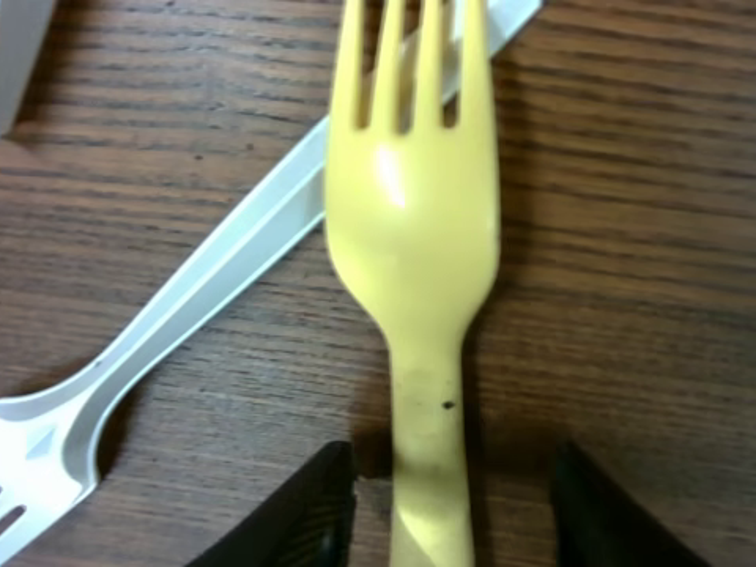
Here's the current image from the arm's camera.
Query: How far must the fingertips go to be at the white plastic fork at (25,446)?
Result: ~3.2 inches.
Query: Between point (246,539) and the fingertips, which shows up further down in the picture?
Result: Point (246,539).
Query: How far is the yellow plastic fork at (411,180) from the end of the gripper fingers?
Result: ~2.1 inches.
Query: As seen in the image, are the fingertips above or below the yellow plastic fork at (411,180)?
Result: Below.
